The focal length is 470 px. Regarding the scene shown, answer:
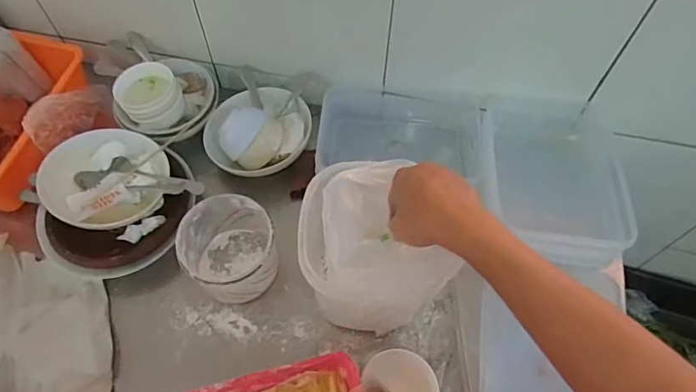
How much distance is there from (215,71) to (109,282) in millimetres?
387

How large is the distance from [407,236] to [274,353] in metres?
0.28

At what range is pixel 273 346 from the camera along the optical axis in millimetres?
625

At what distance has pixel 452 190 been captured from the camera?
453 millimetres

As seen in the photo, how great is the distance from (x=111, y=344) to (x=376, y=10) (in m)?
0.60

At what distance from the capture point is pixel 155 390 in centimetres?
59.3

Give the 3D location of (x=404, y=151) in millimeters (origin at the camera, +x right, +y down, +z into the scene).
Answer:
(86, -69, 738)

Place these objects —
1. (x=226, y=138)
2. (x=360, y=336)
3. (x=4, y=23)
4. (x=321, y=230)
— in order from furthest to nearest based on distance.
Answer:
(x=4, y=23) → (x=226, y=138) → (x=360, y=336) → (x=321, y=230)

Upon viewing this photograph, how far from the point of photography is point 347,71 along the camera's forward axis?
77.0cm

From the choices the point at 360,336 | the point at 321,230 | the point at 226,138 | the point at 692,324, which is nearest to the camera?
the point at 321,230

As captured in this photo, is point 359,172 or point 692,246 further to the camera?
point 692,246

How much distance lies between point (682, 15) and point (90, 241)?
957 mm

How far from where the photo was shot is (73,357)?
598 mm

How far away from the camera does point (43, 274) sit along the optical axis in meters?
0.67

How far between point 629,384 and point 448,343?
1.063 ft

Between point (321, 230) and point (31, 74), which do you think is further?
point (31, 74)

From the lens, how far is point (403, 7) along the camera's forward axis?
0.75 metres

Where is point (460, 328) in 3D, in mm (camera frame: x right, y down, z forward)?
(148, 176, 635)

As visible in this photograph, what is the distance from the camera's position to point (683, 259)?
1174mm

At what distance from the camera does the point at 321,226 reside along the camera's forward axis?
19.85 inches

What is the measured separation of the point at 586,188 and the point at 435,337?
32.3cm

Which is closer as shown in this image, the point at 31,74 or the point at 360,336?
the point at 360,336

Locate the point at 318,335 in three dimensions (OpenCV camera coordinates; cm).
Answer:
(-4.1, 18.7, 63.3)
